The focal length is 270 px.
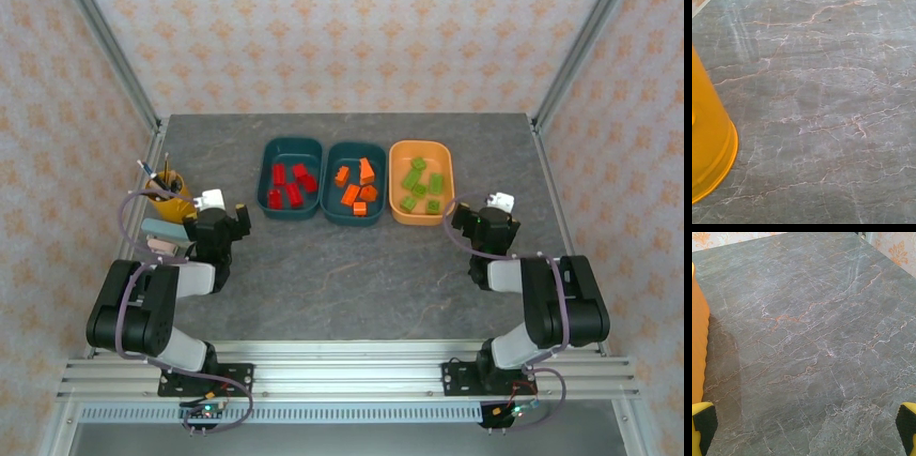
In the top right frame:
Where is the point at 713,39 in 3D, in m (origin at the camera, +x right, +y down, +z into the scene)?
(-0.100, -0.080, 0.307)

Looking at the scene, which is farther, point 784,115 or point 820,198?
point 784,115

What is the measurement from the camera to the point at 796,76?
0.827 ft

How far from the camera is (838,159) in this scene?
7.51 inches

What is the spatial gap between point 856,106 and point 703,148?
12.1cm

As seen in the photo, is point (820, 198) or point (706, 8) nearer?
point (820, 198)

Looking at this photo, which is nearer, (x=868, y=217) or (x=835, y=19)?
(x=868, y=217)

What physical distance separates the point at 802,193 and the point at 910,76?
141mm

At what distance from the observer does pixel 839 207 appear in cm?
16.8

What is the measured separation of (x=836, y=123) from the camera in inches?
8.33

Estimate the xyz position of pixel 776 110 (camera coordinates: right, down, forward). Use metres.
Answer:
(-0.022, -0.001, 0.227)

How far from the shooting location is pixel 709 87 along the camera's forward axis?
168 mm

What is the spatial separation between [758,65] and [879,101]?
12.2cm

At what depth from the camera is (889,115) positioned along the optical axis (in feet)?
0.693

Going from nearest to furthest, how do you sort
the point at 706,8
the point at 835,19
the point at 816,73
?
the point at 816,73 < the point at 835,19 < the point at 706,8

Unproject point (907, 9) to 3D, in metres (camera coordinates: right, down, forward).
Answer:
(0.120, -0.119, 0.309)

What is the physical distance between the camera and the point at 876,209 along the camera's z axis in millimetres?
165

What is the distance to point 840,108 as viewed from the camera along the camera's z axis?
222 millimetres

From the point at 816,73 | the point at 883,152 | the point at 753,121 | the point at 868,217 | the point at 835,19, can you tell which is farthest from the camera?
the point at 835,19

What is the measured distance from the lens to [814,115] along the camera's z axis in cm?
21.9

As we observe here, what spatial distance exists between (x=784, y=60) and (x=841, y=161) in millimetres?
125

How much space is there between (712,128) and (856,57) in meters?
0.156
